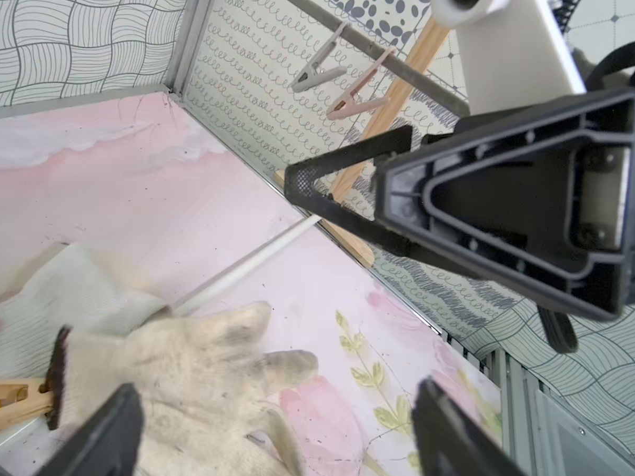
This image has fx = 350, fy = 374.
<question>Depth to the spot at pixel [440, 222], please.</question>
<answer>10.8cm</answer>
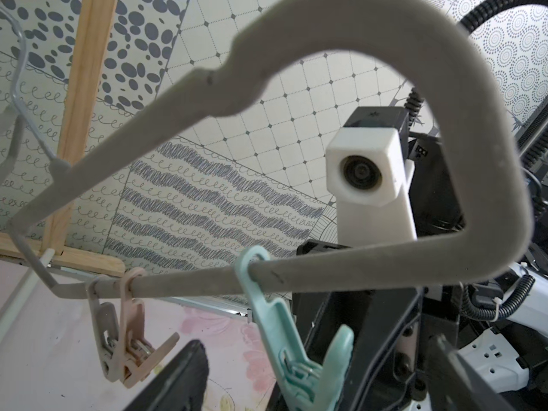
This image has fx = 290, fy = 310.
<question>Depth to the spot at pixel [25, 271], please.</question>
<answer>50.6cm</answer>
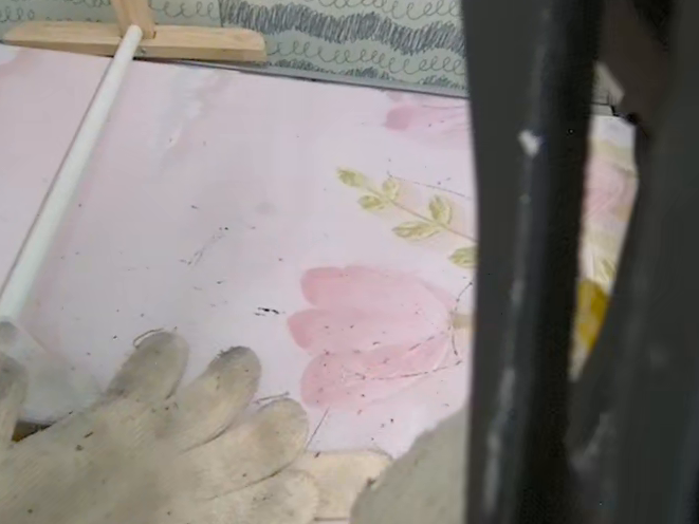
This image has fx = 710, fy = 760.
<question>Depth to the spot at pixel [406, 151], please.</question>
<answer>55.0cm</answer>
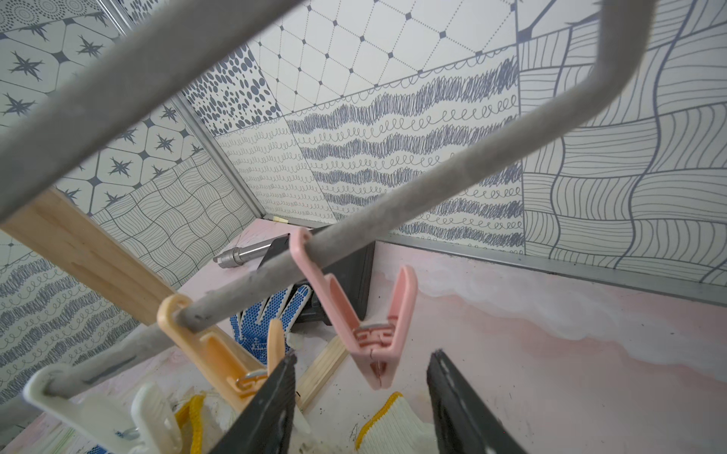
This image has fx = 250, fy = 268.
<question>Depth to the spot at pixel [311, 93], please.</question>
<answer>43.6cm</answer>
